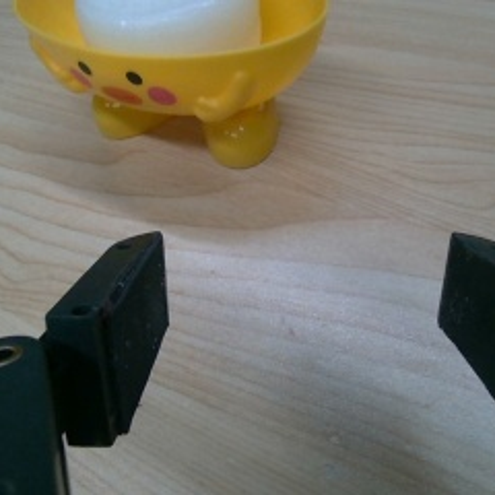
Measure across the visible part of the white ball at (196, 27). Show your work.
True span: about 6.2 cm
Edges: (81, 27), (260, 27)
Span in the image = 260 - 81 = 179 px
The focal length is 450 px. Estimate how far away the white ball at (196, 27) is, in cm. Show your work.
Distance from the camera = focal length * true span / span in the image = 450 * 6.2 / 179 = 15.6 cm
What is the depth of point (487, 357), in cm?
8.5
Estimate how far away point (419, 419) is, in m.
0.126
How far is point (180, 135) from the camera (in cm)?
20.1
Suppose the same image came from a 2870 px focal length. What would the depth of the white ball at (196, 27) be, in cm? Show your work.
Distance from the camera = focal length * true span / span in the image = 2870 * 6.2 / 179 = 99.4 cm
